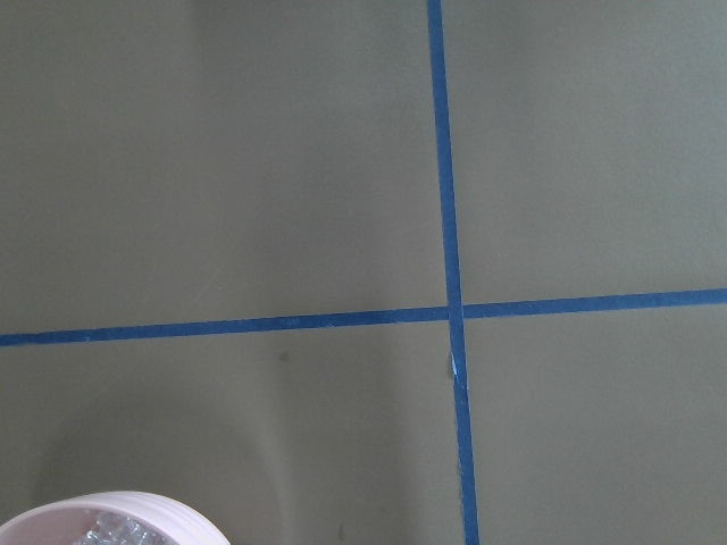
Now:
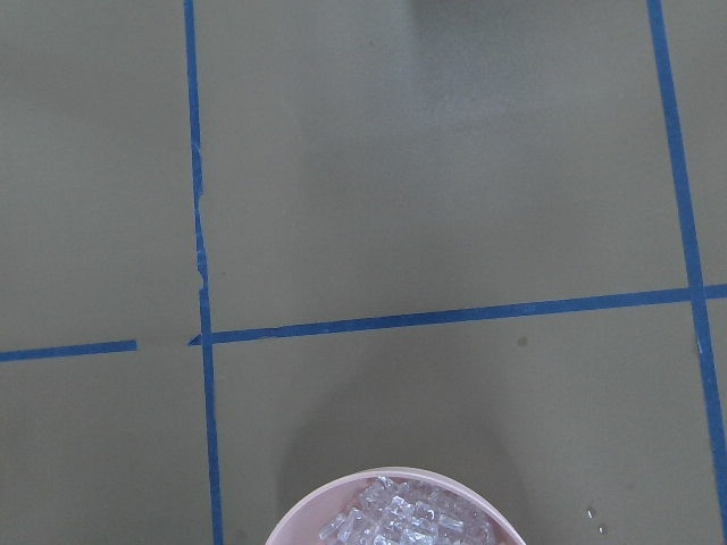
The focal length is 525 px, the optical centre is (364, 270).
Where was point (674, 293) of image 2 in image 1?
[433, 311]
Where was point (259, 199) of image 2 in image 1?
[23, 192]
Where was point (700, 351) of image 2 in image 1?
[454, 372]
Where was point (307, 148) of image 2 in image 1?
[75, 138]
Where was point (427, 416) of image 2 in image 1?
[186, 432]
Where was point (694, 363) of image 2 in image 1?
[448, 385]
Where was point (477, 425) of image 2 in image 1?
[235, 443]
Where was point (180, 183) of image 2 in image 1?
out of view
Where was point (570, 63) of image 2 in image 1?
[347, 62]
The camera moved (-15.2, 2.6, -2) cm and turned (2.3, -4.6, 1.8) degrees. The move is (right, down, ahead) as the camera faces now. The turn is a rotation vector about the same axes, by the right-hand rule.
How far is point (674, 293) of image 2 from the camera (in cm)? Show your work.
Match in image 1: (433, 311)
Lens distortion: small
Corrected for the turn = (433, 311) rotated by (-2.3, 4.6, -1.8) degrees = (478, 330)
Parallax in x = 478 - 674 = -196 px
Pixels from centre = 478 - 364 = 114 px
Depth = (focal length * move right - pixels from centre * move ahead) / parallax = (525 * (-15.2) - 114 * (-2)) / (-196) = (-7980 - (-228)) / (-196) = -7752 / (-196) = 39.6 cm
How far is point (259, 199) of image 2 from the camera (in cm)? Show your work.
Match in image 1: (23, 192)
Lens distortion: small
Corrected for the turn = (23, 192) rotated by (-2.3, 4.6, -1.8) degrees = (80, 226)
Parallax in x = 80 - 259 = -179 px
Pixels from centre = 80 - 364 = -284 px
Depth = (focal length * move right - pixels from centre * move ahead) / parallax = (525 * (-15.2) - (-284) * (-2)) / (-179) = (-7980 - 568) / (-179) = -8548 / (-179) = 47.8 cm
